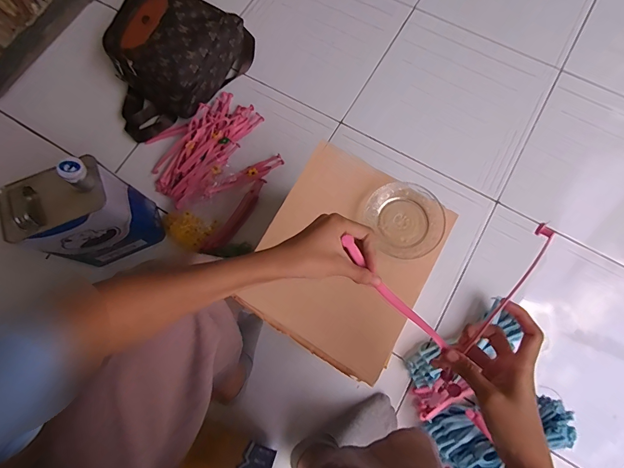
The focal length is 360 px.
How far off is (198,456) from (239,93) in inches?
30.10

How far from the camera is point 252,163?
82.1 cm

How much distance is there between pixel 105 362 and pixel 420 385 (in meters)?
0.556

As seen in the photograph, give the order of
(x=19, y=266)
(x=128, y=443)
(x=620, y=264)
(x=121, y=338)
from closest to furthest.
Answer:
(x=121, y=338) → (x=128, y=443) → (x=620, y=264) → (x=19, y=266)

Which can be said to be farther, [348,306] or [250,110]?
[250,110]

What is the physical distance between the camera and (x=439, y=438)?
662 mm

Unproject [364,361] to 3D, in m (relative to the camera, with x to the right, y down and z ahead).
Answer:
(0.071, 0.170, 0.504)

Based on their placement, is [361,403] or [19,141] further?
[19,141]

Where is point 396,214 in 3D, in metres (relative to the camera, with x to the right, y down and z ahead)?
(0.125, -0.032, 0.545)

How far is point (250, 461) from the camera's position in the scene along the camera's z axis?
58.1cm

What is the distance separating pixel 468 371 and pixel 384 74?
80.3cm

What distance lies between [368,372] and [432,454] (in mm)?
133

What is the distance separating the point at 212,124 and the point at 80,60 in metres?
0.462

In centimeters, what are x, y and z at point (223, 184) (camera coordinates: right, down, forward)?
(-19.2, -11.0, 77.9)

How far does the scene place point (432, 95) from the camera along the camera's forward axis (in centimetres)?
96.1

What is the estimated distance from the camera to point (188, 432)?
43.5 centimetres

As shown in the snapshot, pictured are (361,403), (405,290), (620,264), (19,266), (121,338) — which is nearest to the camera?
(121,338)

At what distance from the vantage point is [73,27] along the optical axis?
907 mm

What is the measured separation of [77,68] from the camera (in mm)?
918

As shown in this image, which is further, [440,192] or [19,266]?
[19,266]

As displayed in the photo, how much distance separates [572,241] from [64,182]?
3.440 feet

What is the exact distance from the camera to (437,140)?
3.316 ft

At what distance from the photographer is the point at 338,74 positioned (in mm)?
926
